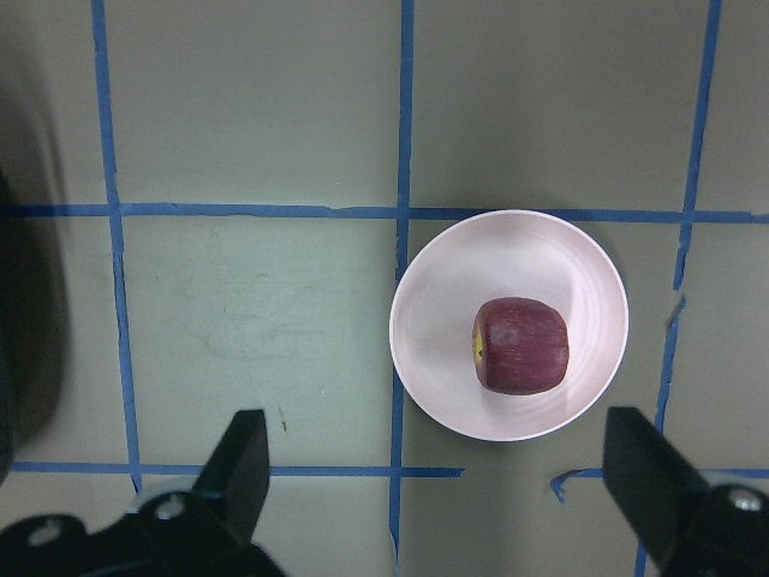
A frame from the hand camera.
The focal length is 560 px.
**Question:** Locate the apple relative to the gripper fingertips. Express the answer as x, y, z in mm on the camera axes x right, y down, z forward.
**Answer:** [80, -4, 251]

